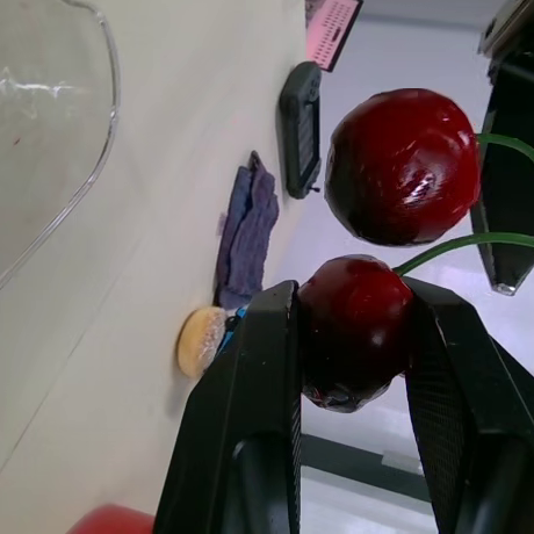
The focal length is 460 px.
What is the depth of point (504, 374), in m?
0.065
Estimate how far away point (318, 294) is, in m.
0.086
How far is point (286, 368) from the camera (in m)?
0.066
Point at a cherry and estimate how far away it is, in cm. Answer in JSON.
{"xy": [403, 165], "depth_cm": 8.3}
